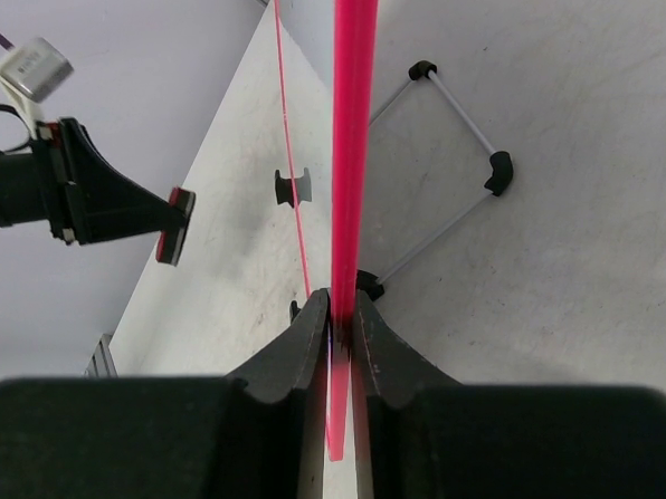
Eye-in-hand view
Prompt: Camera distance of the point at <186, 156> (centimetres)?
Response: Around 82.6 cm.

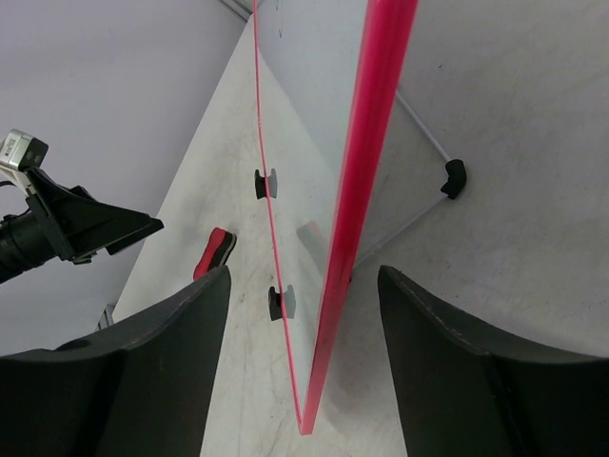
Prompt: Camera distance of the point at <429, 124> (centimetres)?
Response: Around 27.2 cm.

